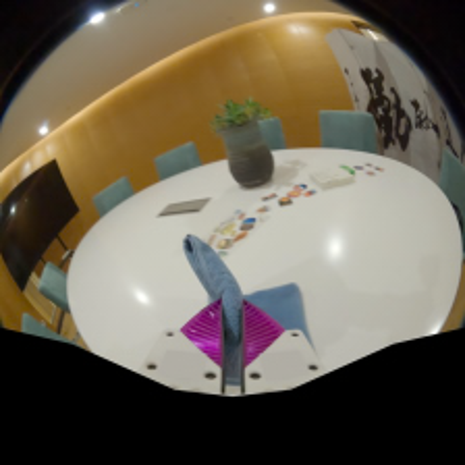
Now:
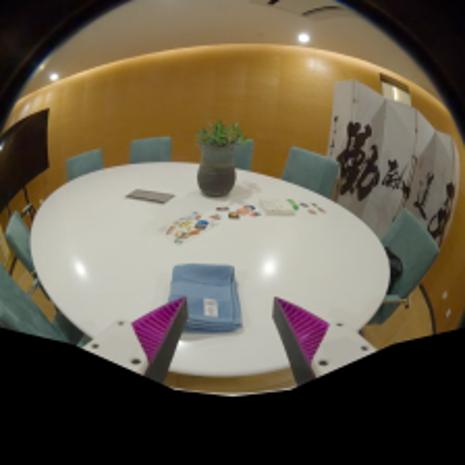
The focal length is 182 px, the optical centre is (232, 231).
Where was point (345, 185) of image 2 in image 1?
[386, 137]
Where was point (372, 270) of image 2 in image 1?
[448, 230]
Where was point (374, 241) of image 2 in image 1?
[437, 193]
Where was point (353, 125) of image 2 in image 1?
[365, 72]
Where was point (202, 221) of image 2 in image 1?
[248, 219]
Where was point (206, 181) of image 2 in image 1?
[240, 171]
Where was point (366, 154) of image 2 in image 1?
[390, 99]
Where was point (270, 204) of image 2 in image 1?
[323, 175]
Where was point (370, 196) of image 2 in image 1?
[410, 143]
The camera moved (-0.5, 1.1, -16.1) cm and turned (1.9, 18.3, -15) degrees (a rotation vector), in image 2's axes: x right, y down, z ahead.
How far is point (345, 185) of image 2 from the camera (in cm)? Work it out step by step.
In image 1: (386, 137)
Lens distortion: too large to triangulate
Estimated depth ≈ 146.7 cm
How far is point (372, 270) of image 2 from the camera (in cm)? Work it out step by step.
In image 1: (448, 230)
Lens distortion: too large to triangulate
Estimated depth ≈ 55.6 cm
